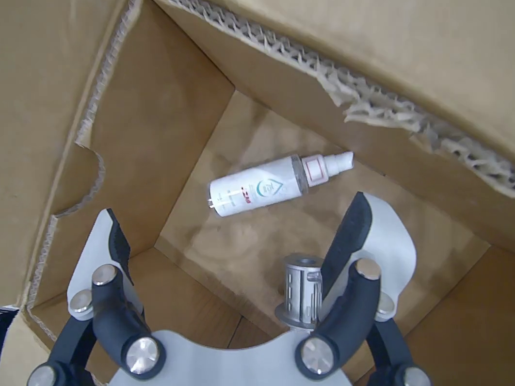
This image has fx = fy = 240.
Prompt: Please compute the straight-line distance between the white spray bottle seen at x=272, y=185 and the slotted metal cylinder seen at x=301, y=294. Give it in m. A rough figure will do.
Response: 0.10 meters

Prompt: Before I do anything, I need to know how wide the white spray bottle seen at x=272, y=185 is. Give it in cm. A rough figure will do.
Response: 4 centimeters

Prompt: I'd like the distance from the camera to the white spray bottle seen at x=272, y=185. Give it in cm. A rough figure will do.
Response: 21 centimeters

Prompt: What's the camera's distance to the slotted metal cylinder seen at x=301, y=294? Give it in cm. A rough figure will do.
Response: 21 centimeters

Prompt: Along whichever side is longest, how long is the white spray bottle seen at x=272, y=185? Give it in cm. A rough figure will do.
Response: 14 centimeters

